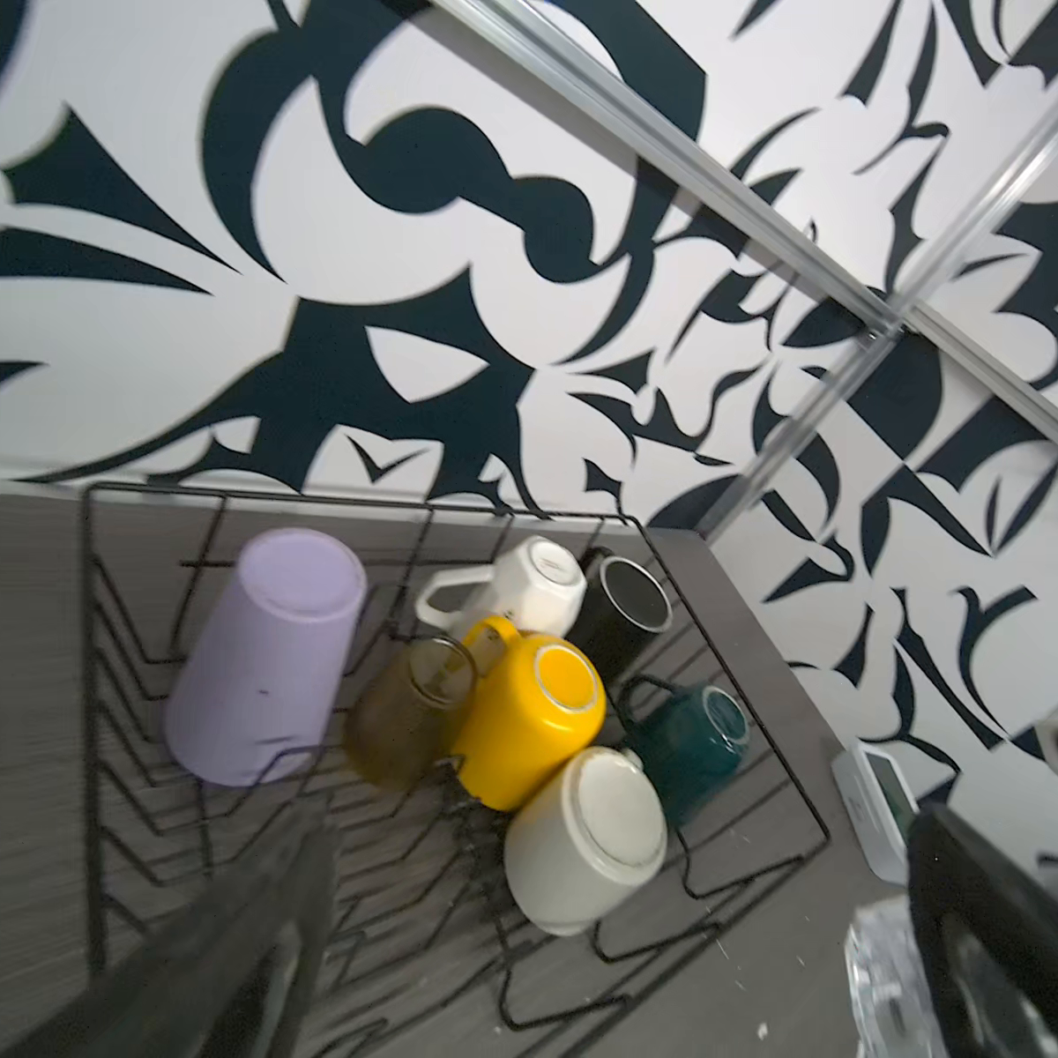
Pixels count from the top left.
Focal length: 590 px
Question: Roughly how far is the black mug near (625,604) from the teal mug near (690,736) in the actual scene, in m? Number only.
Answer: 0.119

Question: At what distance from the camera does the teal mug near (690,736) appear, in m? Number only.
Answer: 0.451

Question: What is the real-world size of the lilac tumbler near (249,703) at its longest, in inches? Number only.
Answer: 5.8

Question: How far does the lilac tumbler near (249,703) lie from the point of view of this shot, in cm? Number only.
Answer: 31.0

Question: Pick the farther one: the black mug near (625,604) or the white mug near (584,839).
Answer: black mug

